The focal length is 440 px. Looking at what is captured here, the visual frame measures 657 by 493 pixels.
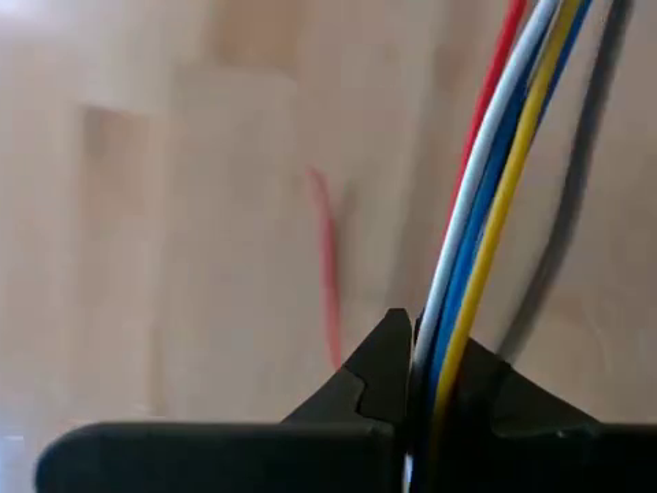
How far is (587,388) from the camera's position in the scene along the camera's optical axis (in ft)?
0.425

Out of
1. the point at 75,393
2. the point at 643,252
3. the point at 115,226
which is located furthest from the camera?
the point at 75,393

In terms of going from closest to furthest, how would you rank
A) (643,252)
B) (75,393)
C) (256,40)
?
1. (643,252)
2. (256,40)
3. (75,393)

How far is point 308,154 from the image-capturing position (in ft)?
0.490

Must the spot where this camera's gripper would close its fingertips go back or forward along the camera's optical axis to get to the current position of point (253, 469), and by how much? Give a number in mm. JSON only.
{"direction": "back", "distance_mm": 72}

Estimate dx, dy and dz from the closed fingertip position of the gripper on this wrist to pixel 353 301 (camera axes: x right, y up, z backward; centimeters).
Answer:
(-1.0, 0.1, -4.4)

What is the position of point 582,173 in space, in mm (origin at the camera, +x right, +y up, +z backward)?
(73, 21, -122)

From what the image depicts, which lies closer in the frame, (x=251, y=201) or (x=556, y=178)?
(x=556, y=178)

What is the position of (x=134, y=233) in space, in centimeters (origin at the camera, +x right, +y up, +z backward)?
(-7.5, 0.5, -17.9)

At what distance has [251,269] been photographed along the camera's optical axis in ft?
0.536

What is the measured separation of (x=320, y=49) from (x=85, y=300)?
0.140 m

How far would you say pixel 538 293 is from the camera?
13.1 cm

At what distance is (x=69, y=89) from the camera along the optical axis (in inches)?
7.09

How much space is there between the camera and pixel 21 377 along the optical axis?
0.214 metres

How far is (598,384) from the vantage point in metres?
0.128

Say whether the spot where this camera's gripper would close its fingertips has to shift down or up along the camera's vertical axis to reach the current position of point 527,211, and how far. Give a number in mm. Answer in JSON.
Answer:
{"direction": "up", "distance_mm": 30}

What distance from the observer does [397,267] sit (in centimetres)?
14.5

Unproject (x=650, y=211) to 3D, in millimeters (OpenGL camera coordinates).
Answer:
(91, 10, -117)

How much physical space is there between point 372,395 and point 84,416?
0.622ft

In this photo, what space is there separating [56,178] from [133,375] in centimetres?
8.6

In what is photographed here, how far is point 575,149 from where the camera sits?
12.1 cm

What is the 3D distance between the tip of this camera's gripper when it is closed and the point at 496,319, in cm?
4.4

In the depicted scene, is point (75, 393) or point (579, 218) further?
point (75, 393)

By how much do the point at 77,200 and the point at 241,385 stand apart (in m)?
0.100

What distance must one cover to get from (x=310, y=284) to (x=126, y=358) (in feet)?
0.298

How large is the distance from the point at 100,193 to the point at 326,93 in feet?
0.331
